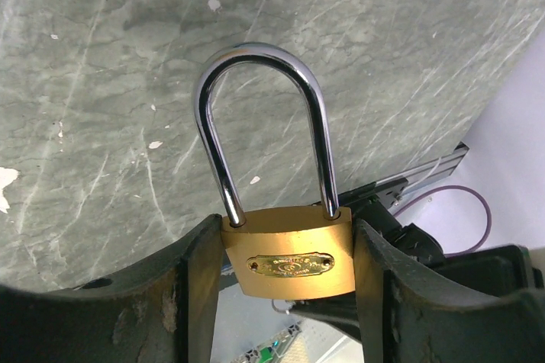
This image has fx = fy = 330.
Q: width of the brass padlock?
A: 0.046m
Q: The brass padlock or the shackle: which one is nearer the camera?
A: the shackle
